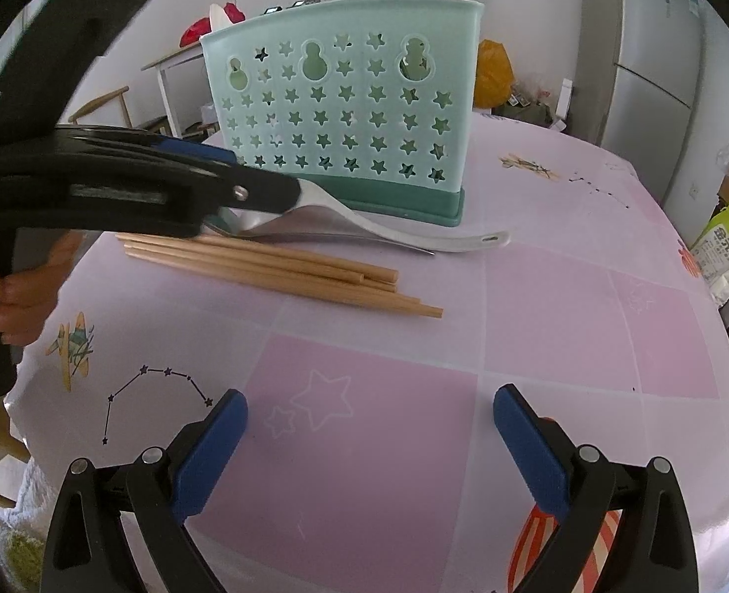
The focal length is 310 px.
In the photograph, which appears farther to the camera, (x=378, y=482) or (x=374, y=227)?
(x=374, y=227)

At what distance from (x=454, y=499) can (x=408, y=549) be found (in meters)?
0.025

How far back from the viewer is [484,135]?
33.0cm

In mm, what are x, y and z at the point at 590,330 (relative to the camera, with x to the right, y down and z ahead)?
(125, 18, 134)

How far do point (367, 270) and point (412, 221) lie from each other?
0.219 ft

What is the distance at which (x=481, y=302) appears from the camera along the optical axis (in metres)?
0.151

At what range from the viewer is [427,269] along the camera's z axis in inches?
6.62

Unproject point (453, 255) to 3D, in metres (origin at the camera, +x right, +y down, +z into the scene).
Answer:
(0.053, -0.025, 0.176)

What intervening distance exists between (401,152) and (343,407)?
146mm

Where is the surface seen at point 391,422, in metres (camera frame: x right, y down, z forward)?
(0.010, 0.049, 0.112)

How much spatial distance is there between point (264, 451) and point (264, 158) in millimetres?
195

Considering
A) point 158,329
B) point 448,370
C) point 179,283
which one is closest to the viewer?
point 448,370

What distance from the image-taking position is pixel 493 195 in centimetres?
22.5

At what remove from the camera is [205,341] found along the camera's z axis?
140 mm

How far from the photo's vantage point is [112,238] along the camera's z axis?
220 millimetres

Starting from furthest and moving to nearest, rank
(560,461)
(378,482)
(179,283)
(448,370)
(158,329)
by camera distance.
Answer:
1. (179,283)
2. (158,329)
3. (448,370)
4. (378,482)
5. (560,461)

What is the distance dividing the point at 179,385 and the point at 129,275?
12.1 centimetres

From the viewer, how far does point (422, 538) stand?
0.080 m

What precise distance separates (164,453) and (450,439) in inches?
3.89

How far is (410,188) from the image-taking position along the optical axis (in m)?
0.187

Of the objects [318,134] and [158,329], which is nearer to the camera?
[158,329]

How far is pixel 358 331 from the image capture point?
142mm

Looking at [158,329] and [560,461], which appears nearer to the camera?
[560,461]
